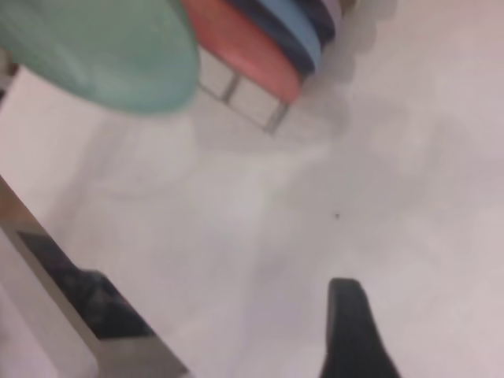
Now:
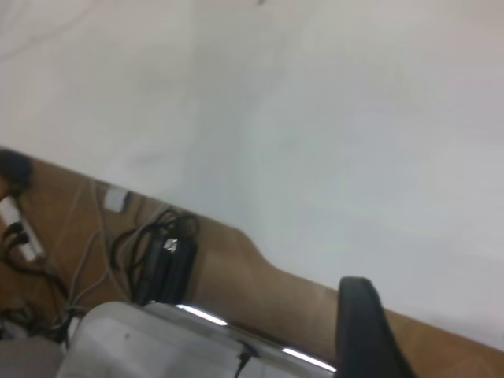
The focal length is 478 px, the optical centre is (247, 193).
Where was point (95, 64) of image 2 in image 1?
[182, 225]
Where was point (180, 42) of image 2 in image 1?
[254, 231]
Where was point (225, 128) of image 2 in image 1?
[273, 343]
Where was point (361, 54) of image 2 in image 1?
[431, 322]
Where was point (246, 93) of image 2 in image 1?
[300, 313]
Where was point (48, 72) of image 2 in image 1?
[146, 218]
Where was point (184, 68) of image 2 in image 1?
[252, 260]
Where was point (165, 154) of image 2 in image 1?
[216, 345]
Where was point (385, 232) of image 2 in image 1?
out of view
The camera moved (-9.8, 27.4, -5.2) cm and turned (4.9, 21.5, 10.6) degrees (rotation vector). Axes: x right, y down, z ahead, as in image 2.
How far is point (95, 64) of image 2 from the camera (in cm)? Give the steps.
In image 1: (182, 225)
Lens distortion: small
Without the rotation = (182, 225) rotated by (-4.9, -21.5, -10.6) degrees = (-9, 305)
Parallax in y = 305 - 64 = 241 px
Pixels from centre = 305 - 193 = 112 px
Depth = (focal length × move down - pixels from centre × move ahead) / parallax = (478 × 27.4 - 112 × (-5.2)) / 241 = (13097.2 - (-582.4)) / 241 = 13679.6 / 241 = 56.8 cm
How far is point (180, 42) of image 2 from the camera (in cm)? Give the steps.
In image 1: (254, 231)
Lens distortion: small
Without the rotation = (254, 231) rotated by (-4.9, -21.5, -10.6) degrees = (79, 292)
Parallax in y = 292 - 42 = 250 px
Pixels from centre = 292 - 193 = 99 px
Depth = (focal length × move down - pixels from centre × move ahead) / parallax = (478 × 27.4 - 99 × (-5.2)) / 250 = (13097.2 - (-514.8)) / 250 = 13612 / 250 = 54.4 cm
